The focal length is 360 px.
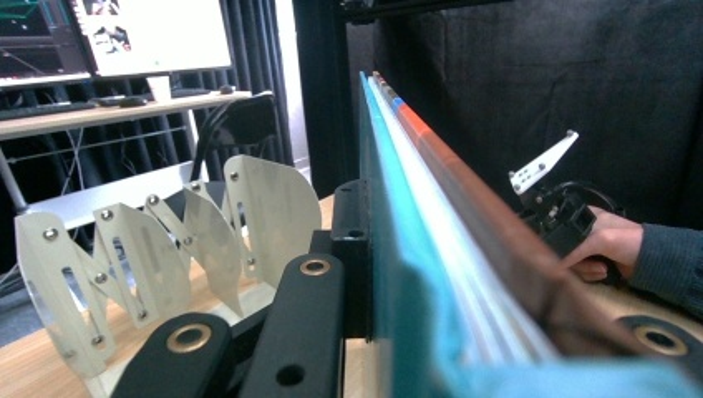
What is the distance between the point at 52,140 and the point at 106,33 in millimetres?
578

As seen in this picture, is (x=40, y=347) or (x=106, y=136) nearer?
(x=40, y=347)

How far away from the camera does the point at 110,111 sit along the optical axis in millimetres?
1358

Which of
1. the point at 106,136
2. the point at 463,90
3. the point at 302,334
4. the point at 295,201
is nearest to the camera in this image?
the point at 302,334

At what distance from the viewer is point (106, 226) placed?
1.079 ft

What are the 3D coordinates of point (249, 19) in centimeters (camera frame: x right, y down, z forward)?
(-64.5, -114.0, 226.0)

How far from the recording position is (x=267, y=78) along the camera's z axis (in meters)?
2.453

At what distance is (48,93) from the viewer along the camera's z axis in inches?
60.05

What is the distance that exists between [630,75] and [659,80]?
6.4 cm

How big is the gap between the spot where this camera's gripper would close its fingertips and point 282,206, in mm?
281

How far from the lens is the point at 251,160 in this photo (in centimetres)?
40.3

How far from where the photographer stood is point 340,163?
1.689 m

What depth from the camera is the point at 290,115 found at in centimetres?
269.0

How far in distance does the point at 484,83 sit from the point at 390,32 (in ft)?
1.585

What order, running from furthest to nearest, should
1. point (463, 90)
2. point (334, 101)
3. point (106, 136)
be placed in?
point (106, 136) > point (334, 101) > point (463, 90)

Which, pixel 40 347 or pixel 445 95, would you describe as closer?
pixel 40 347

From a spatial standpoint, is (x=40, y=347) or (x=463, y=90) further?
(x=463, y=90)

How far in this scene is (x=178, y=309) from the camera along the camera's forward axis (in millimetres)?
356

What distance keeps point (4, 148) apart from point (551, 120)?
221.6 cm

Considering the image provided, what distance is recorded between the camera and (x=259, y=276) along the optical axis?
0.465m

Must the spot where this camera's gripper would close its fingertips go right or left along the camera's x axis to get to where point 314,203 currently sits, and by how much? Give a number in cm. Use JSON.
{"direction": "left", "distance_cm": 4.5}

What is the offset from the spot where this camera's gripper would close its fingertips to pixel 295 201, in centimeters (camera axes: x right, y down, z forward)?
(-6.5, -0.6, 24.7)

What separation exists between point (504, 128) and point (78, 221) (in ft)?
6.061

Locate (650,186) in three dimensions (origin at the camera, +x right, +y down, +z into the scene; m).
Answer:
(0.847, -0.037, 1.012)

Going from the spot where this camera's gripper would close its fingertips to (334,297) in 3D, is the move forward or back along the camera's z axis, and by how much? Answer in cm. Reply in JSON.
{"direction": "back", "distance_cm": 4.2}

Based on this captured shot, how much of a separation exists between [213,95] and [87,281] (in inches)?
57.27

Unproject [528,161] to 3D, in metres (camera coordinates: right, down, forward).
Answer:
(0.614, -0.132, 1.251)
